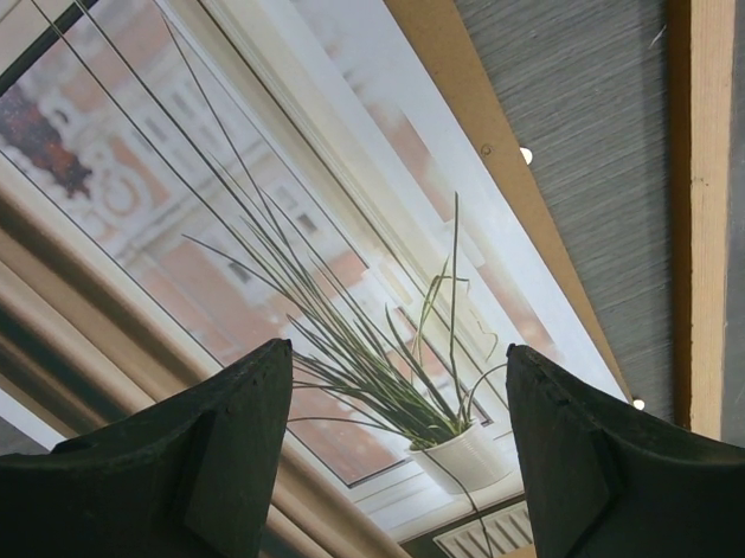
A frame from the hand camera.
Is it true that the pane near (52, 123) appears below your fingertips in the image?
no

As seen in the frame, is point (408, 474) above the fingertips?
no

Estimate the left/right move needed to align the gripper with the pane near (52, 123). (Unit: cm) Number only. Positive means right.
-14.4

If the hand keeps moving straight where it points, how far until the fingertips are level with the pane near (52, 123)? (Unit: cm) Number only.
10.4

